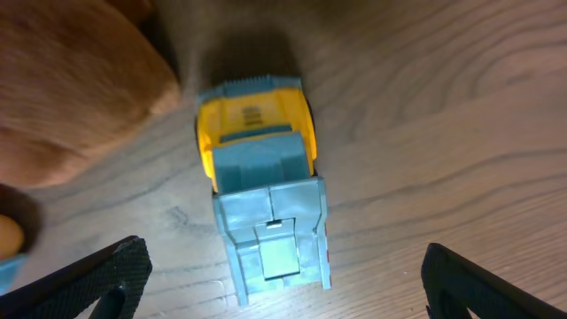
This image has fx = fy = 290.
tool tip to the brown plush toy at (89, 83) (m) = 0.090
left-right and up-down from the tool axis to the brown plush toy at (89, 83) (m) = left 0.067 and up 0.053
